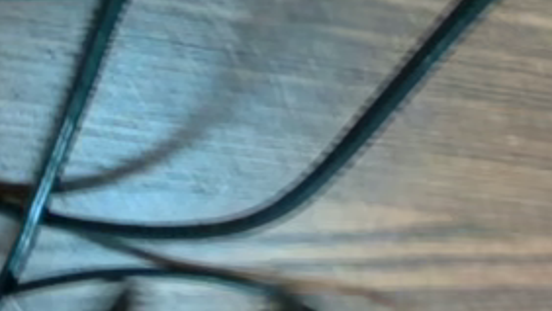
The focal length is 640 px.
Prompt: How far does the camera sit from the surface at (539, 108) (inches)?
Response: Roughly 6.0 in.

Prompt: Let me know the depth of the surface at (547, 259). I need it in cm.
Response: Roughly 18.3 cm.

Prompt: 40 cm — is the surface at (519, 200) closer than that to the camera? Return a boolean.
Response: True

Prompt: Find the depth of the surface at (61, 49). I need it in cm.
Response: Roughly 13.2 cm.

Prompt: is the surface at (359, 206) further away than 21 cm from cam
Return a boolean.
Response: False

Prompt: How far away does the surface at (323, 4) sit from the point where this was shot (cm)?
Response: Roughly 13.2 cm.

